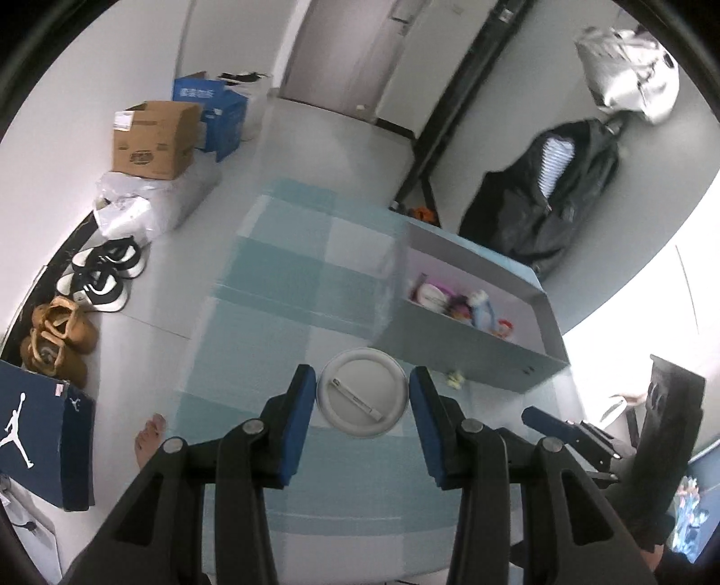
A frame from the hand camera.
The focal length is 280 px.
nearer the camera, the point at (496, 113) or the point at (519, 357): point at (519, 357)
nearer the camera, the point at (411, 175) or the point at (171, 337): point at (171, 337)
dist the point at (496, 113) to the point at (433, 539) (cm): 127.0
Euclidean the point at (411, 175)–the point at (164, 342) (cm): 97.7
